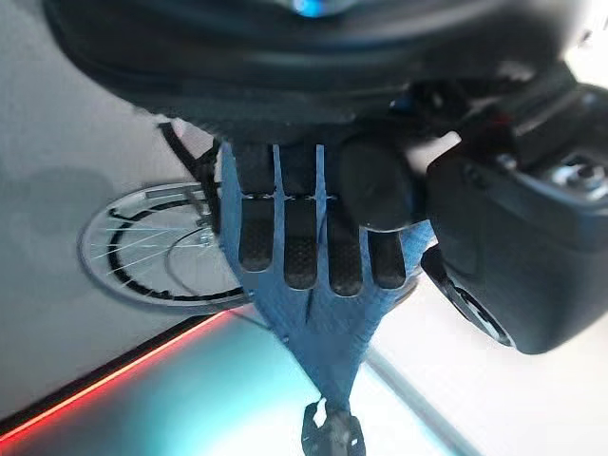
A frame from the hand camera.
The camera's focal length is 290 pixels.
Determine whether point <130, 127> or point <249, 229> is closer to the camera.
Point <249, 229>.
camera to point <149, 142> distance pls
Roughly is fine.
73 cm.
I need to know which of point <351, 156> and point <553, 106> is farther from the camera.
Point <351, 156>.
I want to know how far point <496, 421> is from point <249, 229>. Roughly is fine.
124 cm.
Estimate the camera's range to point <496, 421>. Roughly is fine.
99 cm.
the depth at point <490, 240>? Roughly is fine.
6 cm.
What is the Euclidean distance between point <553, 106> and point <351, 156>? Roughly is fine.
5 cm.
